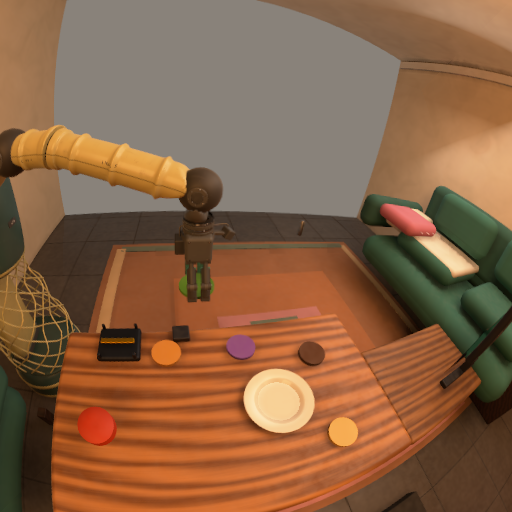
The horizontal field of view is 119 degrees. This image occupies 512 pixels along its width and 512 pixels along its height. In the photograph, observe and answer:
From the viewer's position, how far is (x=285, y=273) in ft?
7.95

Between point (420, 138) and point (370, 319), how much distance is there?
2661mm

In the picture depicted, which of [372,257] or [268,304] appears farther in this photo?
[372,257]

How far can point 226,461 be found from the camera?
1.429 ft

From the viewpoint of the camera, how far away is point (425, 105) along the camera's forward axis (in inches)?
95.62

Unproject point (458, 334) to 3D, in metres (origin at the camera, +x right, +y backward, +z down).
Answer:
(1.444, -1.269, 0.560)

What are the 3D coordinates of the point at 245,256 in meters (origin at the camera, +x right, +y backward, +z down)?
(-0.110, -2.576, 0.005)

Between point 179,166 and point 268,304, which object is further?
point 268,304

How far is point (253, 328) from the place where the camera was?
2.646 feet

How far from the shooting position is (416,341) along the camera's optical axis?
50.43 inches

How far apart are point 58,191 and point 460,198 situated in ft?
15.44

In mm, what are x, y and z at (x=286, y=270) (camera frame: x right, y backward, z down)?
(311, -2489, 148)

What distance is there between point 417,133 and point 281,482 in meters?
3.95

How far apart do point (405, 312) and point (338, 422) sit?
2137 mm

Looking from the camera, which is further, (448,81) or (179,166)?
(448,81)

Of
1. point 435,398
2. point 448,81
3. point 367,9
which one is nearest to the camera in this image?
point 435,398

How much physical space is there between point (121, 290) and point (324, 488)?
1984mm

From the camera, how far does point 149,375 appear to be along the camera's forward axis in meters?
0.59

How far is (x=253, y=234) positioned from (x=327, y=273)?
40.68 inches

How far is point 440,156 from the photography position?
2.41 meters

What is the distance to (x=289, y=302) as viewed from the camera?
2.09m

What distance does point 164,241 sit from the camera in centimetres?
259.3

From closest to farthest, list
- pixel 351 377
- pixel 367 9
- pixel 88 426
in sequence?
1. pixel 88 426
2. pixel 351 377
3. pixel 367 9
